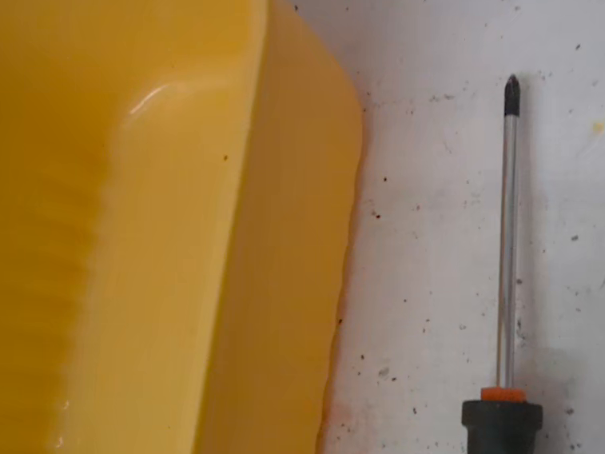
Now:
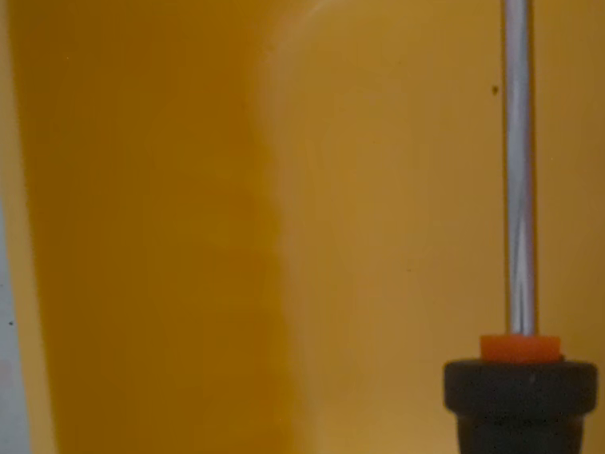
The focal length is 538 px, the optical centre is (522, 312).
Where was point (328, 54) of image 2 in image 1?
[166, 118]
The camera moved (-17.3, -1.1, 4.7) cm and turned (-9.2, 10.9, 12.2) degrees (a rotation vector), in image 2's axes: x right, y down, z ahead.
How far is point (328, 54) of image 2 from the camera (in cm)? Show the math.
Match in image 1: (166, 118)
Lens distortion: small, but non-square pixels can throw off triangulation
Estimated depth ≈ 15.3 cm
